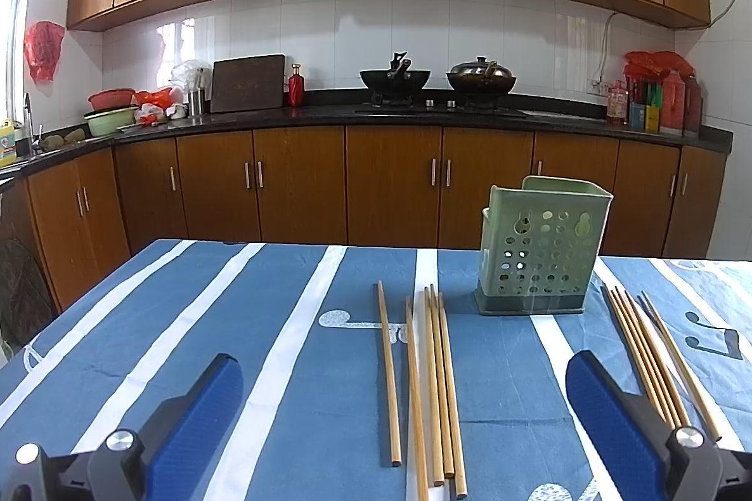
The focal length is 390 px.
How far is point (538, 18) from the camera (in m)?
1.791
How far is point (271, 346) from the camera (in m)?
0.357
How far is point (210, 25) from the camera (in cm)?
174.7
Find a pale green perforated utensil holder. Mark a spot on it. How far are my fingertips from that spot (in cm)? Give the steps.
Where the fingertips would meet: pixel (406, 351), depth ≈ 13.1 cm
Pale green perforated utensil holder: pixel (543, 232), depth ≈ 38.4 cm
Ahead = object depth - fingertip depth = 38.4 - 13.1 = 25.3 cm
Right of the fingertips ≈ 14.0 cm
Down from the fingertips ≈ -5.3 cm
Distance = √(ahead² + right² + down²) = √(25.3² + 14.0² + (-5.3)²) = 29.4 cm
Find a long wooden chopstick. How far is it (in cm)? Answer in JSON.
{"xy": [451, 386], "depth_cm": 30.9}
